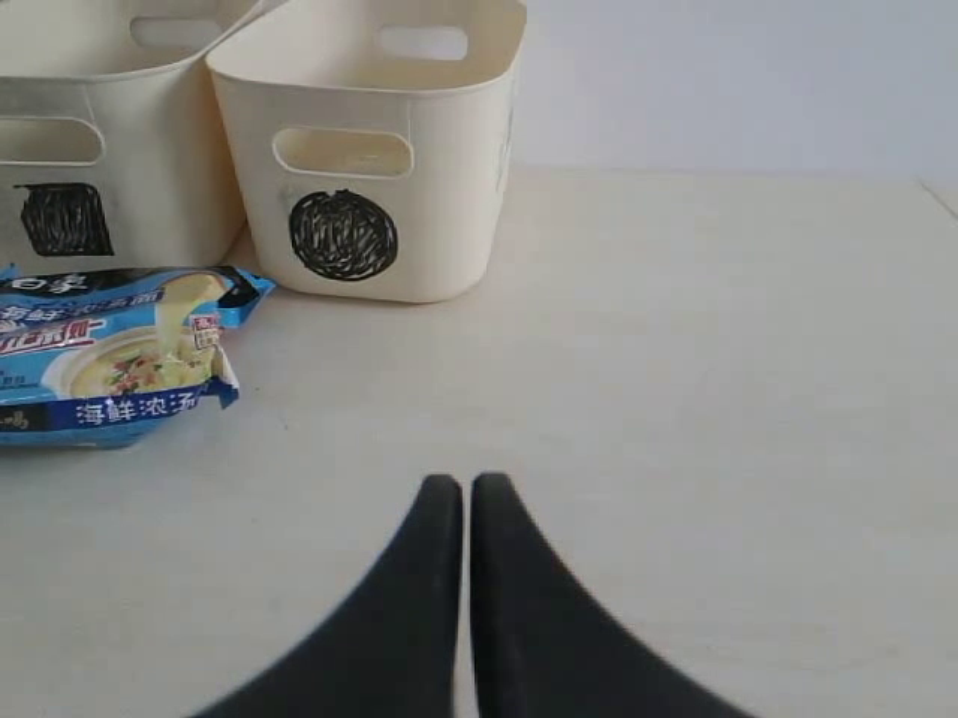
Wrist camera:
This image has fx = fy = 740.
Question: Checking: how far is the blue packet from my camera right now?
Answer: The blue packet sits about 13.7 in away.

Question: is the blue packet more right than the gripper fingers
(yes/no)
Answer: no

